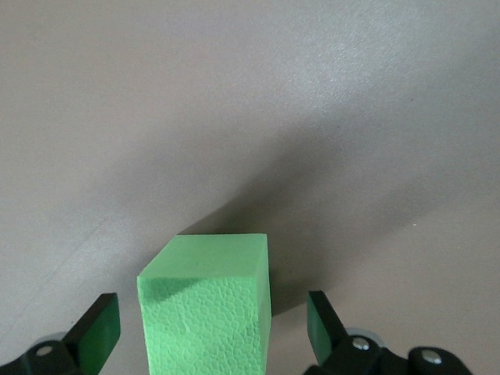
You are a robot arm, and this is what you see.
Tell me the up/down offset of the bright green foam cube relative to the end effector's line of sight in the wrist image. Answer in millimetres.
up: 8
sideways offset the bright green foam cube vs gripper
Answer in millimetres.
left: 4
